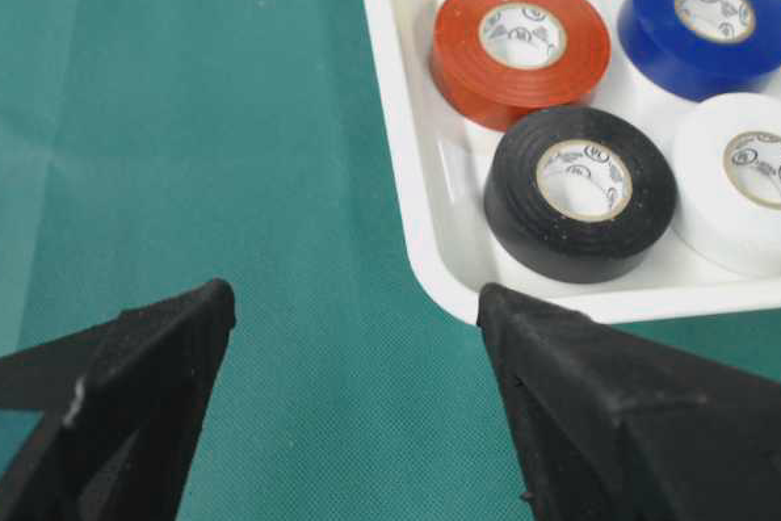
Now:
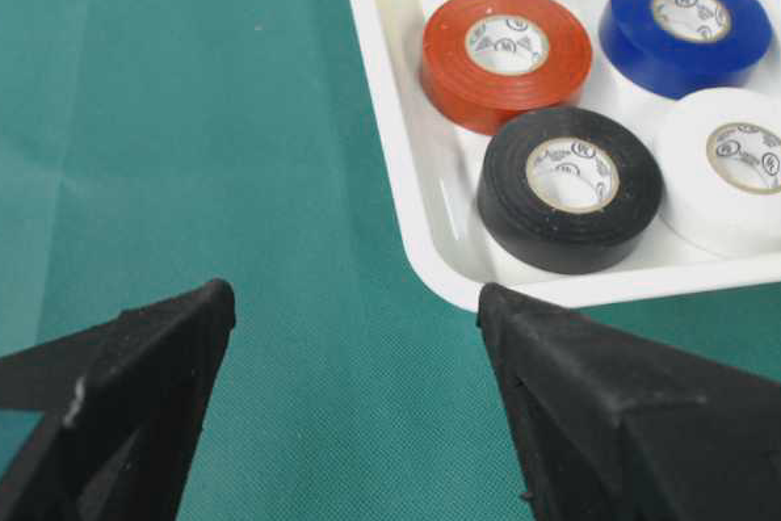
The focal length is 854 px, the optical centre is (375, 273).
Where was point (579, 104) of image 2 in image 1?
[594, 103]
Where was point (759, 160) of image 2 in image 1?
[775, 171]
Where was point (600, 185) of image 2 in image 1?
[611, 191]
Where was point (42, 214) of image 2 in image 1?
[30, 196]
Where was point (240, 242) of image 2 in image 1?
[236, 234]
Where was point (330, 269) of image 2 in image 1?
[328, 268]
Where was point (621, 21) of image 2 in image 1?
[642, 15]
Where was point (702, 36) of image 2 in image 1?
[724, 34]
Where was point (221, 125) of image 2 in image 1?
[220, 108]
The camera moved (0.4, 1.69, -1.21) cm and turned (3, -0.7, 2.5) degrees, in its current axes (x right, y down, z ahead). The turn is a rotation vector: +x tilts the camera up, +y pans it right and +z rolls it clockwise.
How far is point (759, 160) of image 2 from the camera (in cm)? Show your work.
Match in image 1: (775, 171)
Lens distortion: small
Without the rotation = (775, 171) rotated by (-3, 0.7, -2.5) degrees = (782, 198)
Shift in y = 198 − 160 = 38 px
Pixels from centre = 198 − 273 = -75 px
Depth = (focal length × move down − pixels from centre × move ahead) / shift = (854 × 1.69 − (-75) × (-1.21)) / 38 = (1443.26 − 90.75) / 38 = 1352.51 / 38 = 35.6 cm
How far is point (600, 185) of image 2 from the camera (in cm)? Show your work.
Match in image 1: (611, 191)
Lens distortion: small
Without the rotation = (611, 191) rotated by (-3, 0.7, -2.5) degrees = (618, 225)
Shift in y = 225 − 185 = 40 px
Pixels from centre = 225 − 273 = -48 px
Depth = (focal length × move down − pixels from centre × move ahead) / shift = (854 × 1.69 − (-48) × (-1.21)) / 40 = (1443.26 − 58.08) / 40 = 1385.18 / 40 = 34.6 cm
